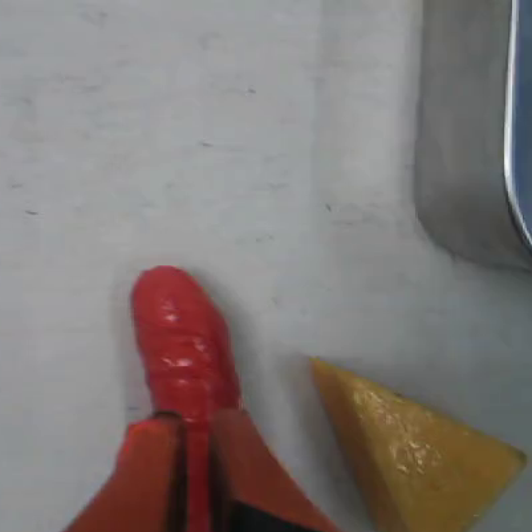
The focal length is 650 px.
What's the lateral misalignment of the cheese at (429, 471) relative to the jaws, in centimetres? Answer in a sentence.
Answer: The sideways correction needed to align the end effector with the cheese at (429, 471) is 7.1 centimetres right.
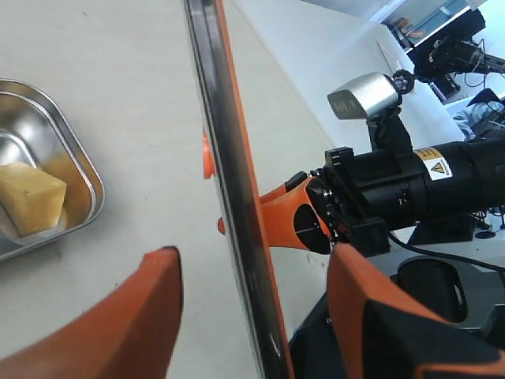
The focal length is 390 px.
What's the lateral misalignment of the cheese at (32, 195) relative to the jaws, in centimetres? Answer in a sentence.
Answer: The sideways correction needed to align the end effector with the cheese at (32, 195) is 18.1 centimetres left.
